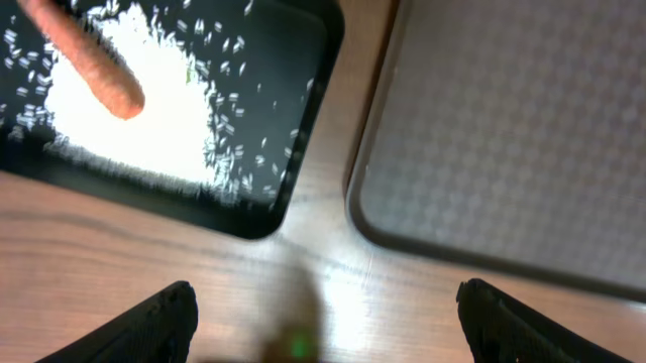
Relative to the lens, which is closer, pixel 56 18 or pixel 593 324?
pixel 56 18

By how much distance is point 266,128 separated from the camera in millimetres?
269

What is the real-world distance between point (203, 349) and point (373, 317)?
17.2 centimetres

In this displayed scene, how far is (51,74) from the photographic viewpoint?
25.0 cm

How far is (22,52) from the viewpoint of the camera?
0.805 ft

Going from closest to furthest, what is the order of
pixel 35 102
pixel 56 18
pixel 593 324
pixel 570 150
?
1. pixel 56 18
2. pixel 35 102
3. pixel 570 150
4. pixel 593 324

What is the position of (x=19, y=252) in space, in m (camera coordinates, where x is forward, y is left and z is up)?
(0.289, 0.273, -0.063)

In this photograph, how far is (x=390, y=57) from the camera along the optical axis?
10.20 inches

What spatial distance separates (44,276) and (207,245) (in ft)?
0.50

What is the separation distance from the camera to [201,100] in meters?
0.26

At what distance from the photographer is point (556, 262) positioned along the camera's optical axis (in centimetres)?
31.3

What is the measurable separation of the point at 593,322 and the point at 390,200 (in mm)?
257

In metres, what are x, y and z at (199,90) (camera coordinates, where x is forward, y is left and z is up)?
(0.258, 0.100, 0.073)

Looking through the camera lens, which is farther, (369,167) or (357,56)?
(369,167)

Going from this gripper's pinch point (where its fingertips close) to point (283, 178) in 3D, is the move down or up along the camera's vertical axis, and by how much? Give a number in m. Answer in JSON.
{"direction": "up", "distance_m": 0.036}

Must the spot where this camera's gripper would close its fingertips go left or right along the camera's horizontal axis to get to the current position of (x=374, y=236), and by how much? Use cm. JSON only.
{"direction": "right", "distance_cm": 4.5}

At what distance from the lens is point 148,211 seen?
0.24m

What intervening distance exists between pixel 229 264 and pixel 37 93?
205 millimetres

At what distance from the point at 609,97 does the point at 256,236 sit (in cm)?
31.6

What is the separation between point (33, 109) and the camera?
0.839 ft

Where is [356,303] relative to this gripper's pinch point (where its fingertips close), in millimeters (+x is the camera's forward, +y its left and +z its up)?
(222, -31, -84)

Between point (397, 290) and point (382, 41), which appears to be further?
point (397, 290)

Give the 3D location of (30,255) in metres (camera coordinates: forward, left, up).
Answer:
(0.290, 0.264, -0.066)

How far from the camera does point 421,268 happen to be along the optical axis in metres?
0.31

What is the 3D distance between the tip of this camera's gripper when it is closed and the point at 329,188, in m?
0.19

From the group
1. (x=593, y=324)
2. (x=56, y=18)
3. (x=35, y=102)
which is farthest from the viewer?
(x=593, y=324)

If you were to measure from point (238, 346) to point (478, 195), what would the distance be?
272 millimetres
